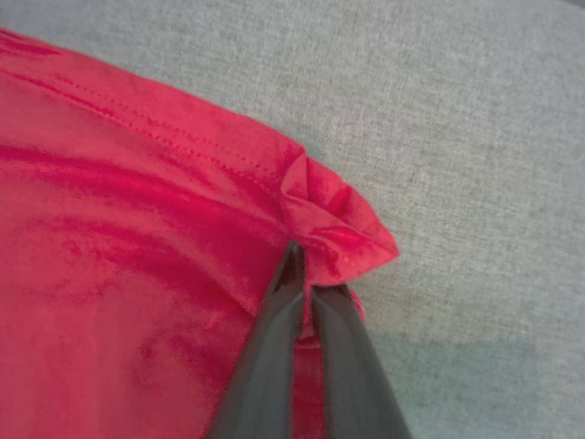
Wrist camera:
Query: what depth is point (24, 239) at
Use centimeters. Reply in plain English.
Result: Seen from the camera, point (24, 239) lies at a depth of 9 centimeters.
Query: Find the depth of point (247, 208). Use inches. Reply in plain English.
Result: In camera coordinates, point (247, 208) has a depth of 4 inches.
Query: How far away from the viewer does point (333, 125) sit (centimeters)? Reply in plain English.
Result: The camera sees point (333, 125) at a depth of 10 centimeters.
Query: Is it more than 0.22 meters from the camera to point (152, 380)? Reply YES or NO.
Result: NO.
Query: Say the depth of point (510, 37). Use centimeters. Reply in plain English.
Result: Point (510, 37) has a depth from the camera of 10 centimeters.
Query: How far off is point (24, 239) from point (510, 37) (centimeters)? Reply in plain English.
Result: The 3D distance between point (510, 37) and point (24, 239) comes to 17 centimeters.
